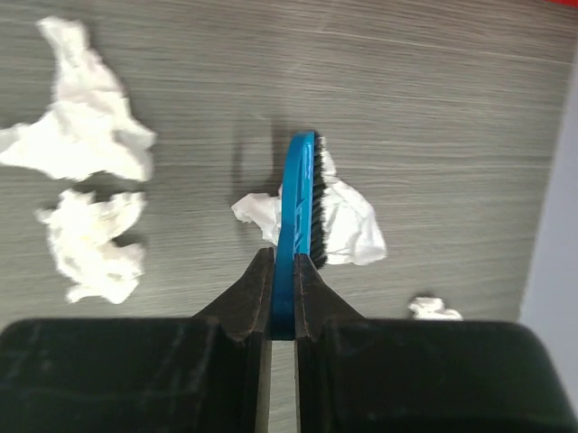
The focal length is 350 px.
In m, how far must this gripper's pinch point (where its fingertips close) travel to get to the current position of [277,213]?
0.093

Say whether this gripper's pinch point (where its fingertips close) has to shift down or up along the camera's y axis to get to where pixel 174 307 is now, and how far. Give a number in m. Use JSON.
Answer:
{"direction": "down", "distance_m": 0.046}

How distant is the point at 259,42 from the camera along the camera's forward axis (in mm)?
223

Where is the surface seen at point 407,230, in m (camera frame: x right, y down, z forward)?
(0.097, 0.012, 0.292)

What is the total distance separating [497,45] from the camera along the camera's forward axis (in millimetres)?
276

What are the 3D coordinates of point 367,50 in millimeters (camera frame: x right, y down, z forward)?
(54, -115, 245)

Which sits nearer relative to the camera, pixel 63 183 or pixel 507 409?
pixel 507 409

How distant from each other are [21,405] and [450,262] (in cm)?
33.1

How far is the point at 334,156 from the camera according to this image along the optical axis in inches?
10.10

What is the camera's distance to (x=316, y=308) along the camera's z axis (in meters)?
0.086

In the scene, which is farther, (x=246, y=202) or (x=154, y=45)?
(x=246, y=202)

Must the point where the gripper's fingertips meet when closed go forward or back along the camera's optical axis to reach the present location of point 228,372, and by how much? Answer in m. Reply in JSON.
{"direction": "back", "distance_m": 0.100}

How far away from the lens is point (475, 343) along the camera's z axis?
0.108 feet

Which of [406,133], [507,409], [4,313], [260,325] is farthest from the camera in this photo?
[406,133]

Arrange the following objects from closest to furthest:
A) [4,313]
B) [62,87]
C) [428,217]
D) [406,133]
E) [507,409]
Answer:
1. [507,409]
2. [62,87]
3. [4,313]
4. [406,133]
5. [428,217]

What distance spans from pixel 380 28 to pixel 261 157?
0.123 m

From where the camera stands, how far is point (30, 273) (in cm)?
21.5

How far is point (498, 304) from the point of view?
348 millimetres

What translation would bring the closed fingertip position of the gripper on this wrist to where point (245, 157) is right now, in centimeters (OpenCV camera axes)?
(-2.7, -5.7, 8.8)

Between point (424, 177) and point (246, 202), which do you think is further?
point (424, 177)

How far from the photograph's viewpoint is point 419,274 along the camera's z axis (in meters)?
0.307

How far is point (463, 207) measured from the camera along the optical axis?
30.4 centimetres

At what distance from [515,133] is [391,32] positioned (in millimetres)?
146

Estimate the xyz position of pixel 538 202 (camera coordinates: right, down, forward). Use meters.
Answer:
(0.235, -0.013, 0.330)

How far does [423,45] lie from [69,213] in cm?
26.5

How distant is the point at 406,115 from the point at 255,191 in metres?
0.129

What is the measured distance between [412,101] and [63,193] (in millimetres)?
245
